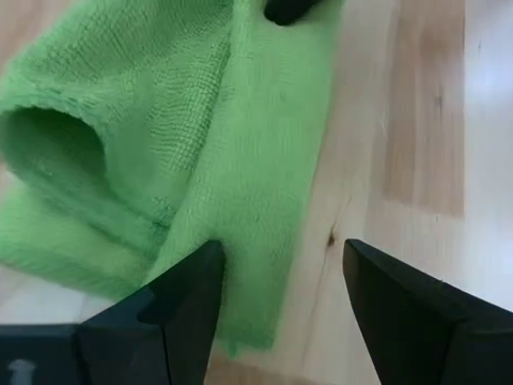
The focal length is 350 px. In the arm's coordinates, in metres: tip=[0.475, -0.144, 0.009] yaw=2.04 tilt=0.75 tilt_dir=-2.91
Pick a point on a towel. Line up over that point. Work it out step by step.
Towel: at (235, 246)
Where the gripper would land: (279, 256)
Error right in the picture ≈ -0.014 m
Error up in the picture ≈ 0.003 m
Picture right, in the arm's axes = (cos(yaw), sin(yaw)) = (cos(2.04), sin(2.04)) = (-0.452, 0.892)
Picture up, in the arm's axes = (-sin(yaw), cos(yaw)) = (-0.892, -0.452)
Move = error right · picture right + error up · picture up = -0.014 · (-0.452, 0.892) + 0.003 · (-0.892, -0.452) = (0.004, -0.014) m
New position = tip + move = (0.475, -0.144) + (0.004, -0.014) = (0.479, -0.158) m
Length of the move = √(0.004² + (-0.014)²) = 0.015 m
Lined up to begin with (within 0.02 m)? 0.015 < 0.02, so yes
